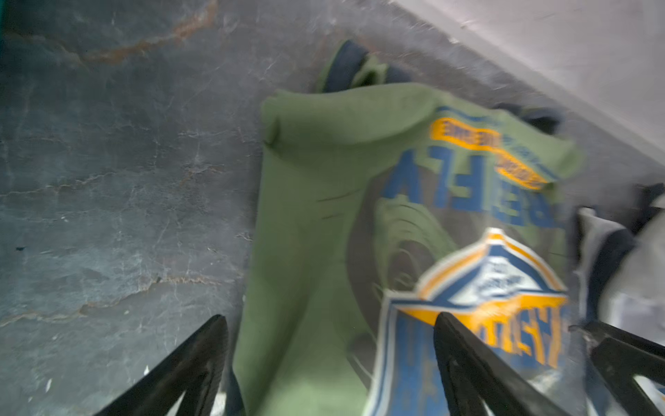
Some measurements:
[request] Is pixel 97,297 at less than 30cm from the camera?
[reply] Yes.
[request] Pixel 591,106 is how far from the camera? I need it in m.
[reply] 0.269m.
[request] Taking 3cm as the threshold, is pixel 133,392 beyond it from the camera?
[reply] Yes.
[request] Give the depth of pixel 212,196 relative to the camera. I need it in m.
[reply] 0.138m.
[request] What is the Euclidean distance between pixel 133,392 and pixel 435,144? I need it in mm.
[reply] 163mm.
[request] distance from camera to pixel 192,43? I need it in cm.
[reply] 13.6cm.
